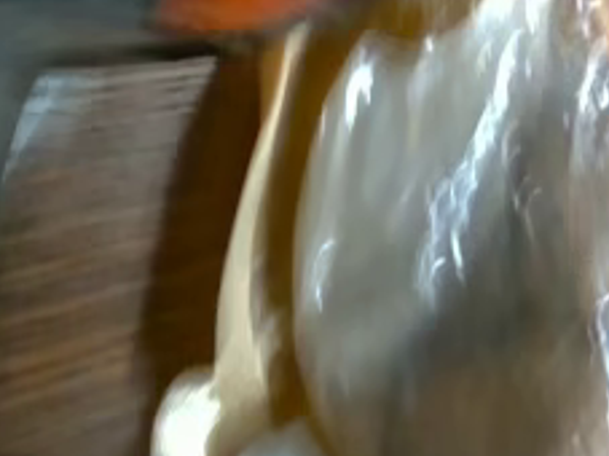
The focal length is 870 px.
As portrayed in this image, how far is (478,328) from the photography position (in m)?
0.13

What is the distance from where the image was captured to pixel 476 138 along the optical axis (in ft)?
0.41

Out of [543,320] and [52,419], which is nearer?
[52,419]

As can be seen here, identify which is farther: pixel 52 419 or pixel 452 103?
pixel 452 103

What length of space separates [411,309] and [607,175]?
0.04 meters

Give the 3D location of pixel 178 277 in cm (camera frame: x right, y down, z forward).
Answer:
(-1.5, 0.6, 10.3)

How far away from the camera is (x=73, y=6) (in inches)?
3.38

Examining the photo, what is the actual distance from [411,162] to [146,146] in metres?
0.04

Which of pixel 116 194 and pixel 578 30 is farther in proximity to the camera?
pixel 578 30

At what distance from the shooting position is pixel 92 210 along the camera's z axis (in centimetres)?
9.4

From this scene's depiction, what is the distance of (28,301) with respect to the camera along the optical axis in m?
0.09

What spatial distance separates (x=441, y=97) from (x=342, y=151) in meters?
0.02

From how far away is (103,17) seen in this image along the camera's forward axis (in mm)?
88

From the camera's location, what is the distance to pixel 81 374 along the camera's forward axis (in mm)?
98

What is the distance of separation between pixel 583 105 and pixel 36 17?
87 millimetres

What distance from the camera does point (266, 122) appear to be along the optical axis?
103mm

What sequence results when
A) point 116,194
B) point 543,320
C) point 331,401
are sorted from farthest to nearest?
point 543,320 > point 331,401 > point 116,194

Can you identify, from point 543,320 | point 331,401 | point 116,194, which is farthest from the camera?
point 543,320

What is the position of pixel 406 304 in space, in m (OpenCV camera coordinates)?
(0.014, 0.011, 0.122)

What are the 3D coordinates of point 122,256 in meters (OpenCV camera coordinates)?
(-0.021, 0.003, 0.098)

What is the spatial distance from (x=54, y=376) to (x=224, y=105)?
36 millimetres

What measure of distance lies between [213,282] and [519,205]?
2.04 inches

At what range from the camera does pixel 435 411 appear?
0.13 meters
